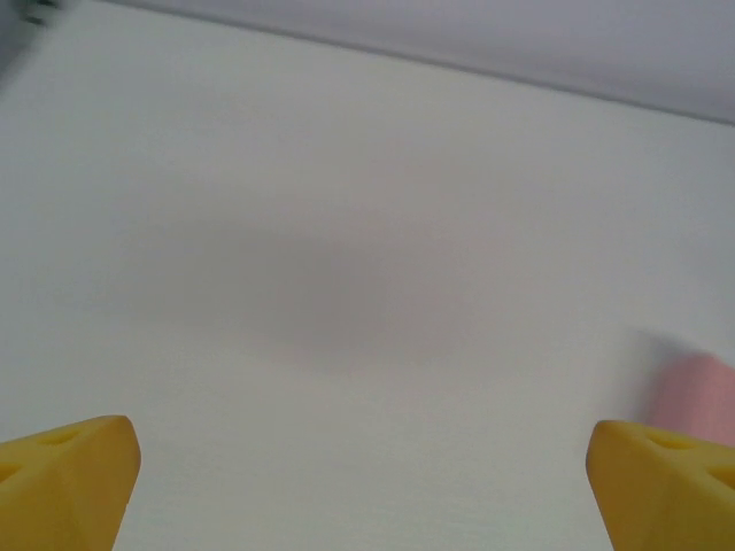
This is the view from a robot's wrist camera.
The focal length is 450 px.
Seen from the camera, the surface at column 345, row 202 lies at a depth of 13.8in.
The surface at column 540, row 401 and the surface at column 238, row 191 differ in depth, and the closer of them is the surface at column 540, row 401.
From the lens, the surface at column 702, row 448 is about 3.0in away.
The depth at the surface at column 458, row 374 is 11.7in.
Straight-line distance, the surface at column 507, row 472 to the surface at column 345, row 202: 8.6in.
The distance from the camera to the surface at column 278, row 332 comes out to 11.6in.
